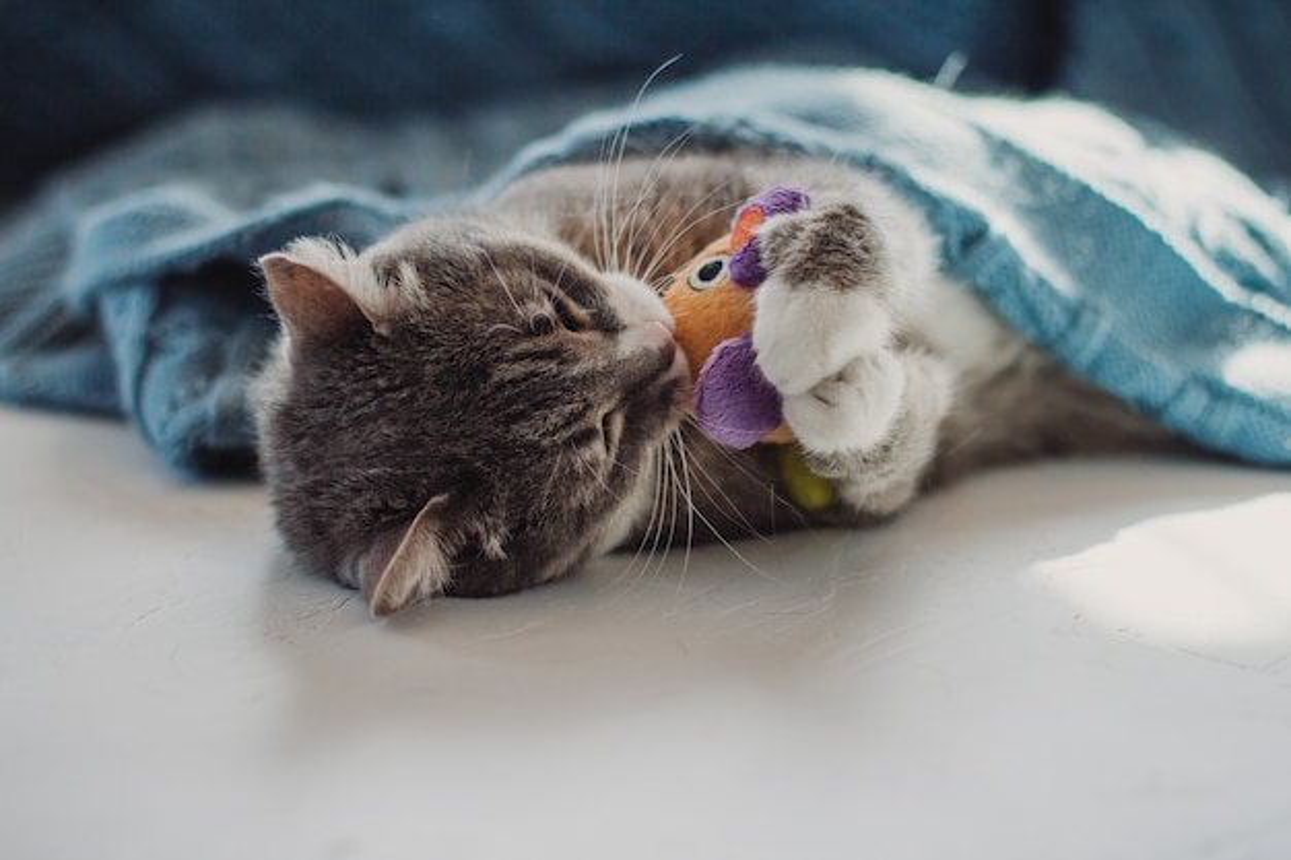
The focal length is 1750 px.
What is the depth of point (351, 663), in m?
0.410
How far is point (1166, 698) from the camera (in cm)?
37.8
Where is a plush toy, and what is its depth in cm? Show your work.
Position in the image: (731, 343)
Endpoints: (739, 211), (801, 504)
Span in the image = sqrt((801 - 739)^2 + (504 - 211)^2) = 299 px
Actual span ≈ 7.5 cm
Depth = focal length * actual span / span in the image = 1750 * 7.5 / 299 = 43.9 cm
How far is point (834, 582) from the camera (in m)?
0.438
